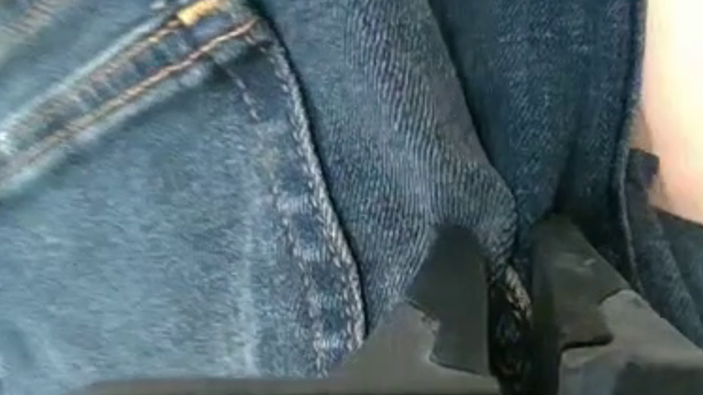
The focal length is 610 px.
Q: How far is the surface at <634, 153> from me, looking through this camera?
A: 11.6 centimetres
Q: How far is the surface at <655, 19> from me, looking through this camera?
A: 11.8 centimetres
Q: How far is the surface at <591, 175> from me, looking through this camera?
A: 11.1 centimetres
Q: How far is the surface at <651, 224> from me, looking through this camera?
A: 11.3 centimetres
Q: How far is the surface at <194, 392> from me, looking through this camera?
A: 3.7 centimetres
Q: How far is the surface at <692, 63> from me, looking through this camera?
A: 11.6 centimetres
